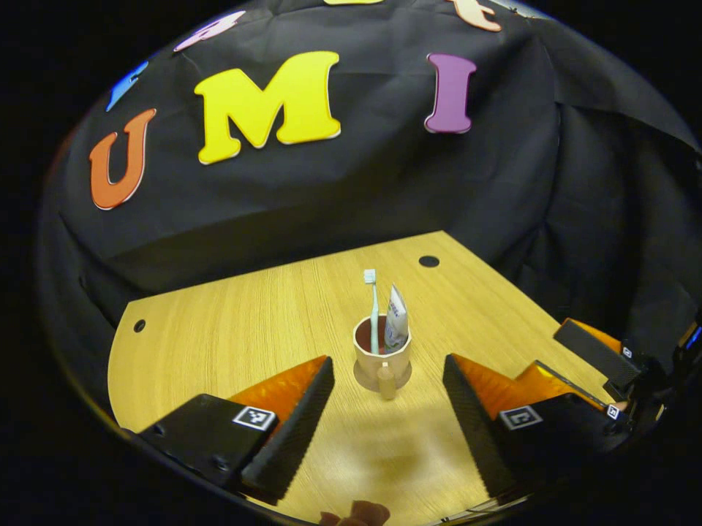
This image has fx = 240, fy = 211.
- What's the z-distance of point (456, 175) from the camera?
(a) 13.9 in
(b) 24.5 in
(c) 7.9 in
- b
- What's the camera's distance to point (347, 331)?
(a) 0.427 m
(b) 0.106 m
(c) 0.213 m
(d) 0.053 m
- a
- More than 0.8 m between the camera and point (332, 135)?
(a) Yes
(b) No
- b
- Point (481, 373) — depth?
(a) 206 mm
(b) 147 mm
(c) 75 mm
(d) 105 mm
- d
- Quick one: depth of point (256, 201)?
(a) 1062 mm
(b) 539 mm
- b
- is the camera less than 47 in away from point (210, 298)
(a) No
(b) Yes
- b
